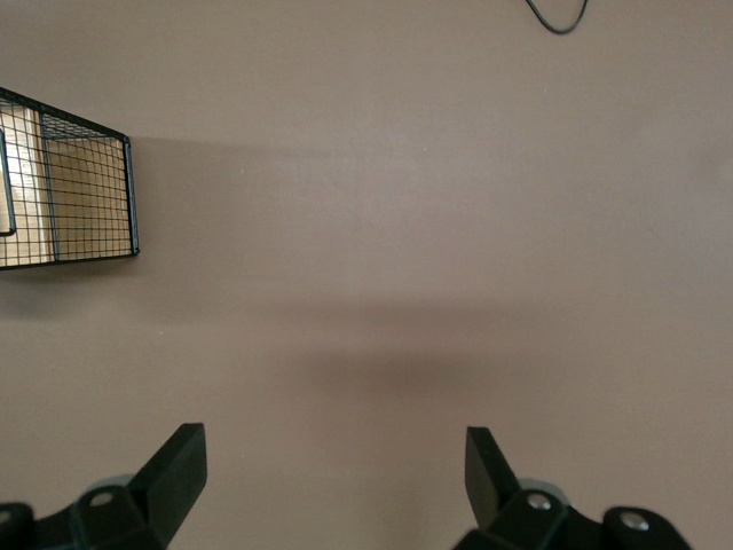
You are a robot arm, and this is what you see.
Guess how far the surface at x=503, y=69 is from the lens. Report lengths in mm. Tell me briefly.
Around 536 millimeters.
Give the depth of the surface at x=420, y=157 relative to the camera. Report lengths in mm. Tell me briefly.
553 millimeters.
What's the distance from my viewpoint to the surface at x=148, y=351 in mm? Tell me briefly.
601 millimeters, roughly.
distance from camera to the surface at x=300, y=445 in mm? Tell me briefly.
Depth: 605 millimeters.
